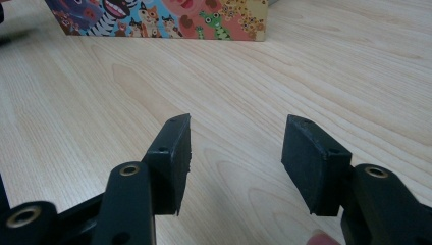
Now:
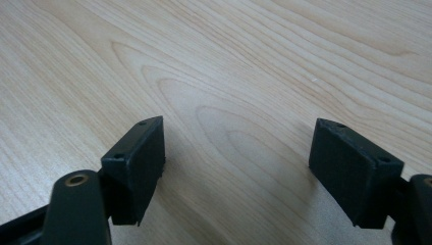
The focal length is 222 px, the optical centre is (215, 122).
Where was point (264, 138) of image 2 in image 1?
[305, 221]
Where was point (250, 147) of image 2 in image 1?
[293, 229]
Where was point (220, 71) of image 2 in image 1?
[267, 156]
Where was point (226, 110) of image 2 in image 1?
[273, 193]
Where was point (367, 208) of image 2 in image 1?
on the gripper
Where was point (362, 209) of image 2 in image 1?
on the gripper
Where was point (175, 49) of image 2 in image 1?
[230, 134]
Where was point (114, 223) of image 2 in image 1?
on the gripper
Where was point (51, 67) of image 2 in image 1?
[137, 147]
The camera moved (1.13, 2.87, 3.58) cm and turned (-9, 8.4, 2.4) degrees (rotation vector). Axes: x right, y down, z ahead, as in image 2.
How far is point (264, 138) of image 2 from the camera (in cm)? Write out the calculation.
Same point in image 1: (305, 221)
Lens distortion: small
Without the rotation = (305, 221) rotated by (9, -8.4, -2.4) degrees = (268, 175)
Parallax in y = 175 − 138 = 37 px
Pixels from centre = 175 − 122 = 53 px
Depth = (focal length × move down − pixels from centre × move ahead) ÷ parallax = (222 × 2.87 − 53 × 3.58) ÷ 37 = (637.14 − 189.74) ÷ 37 = 447.4 ÷ 37 = 12.1 cm
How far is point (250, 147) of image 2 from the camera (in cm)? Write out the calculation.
Same point in image 1: (293, 229)
Lens distortion: small
Without the rotation = (293, 229) rotated by (9, -8.4, -2.4) degrees = (258, 183)
Parallax in y = 183 − 147 = 36 px
Pixels from centre = 183 − 122 = 61 px
Depth = (focal length × move down − pixels from centre × move ahead) ÷ parallax = (222 × 2.87 − 61 × 3.58) ÷ 36 = (637.14 − 218.38) ÷ 36 = 418.76 ÷ 36 = 11.6 cm
